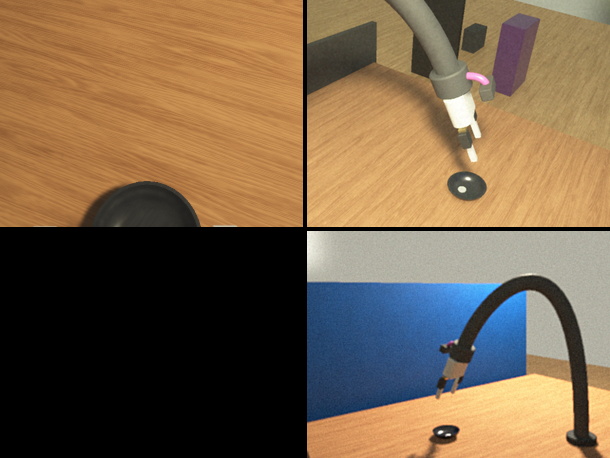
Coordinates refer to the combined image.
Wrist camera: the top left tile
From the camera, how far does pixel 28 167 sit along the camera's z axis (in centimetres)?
29.0

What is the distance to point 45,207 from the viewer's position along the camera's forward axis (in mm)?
276

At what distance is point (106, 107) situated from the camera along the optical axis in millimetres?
306

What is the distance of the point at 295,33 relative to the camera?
319 mm

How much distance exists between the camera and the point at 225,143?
28.2 centimetres

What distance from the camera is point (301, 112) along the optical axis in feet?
0.939

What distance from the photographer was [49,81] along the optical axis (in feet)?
1.060
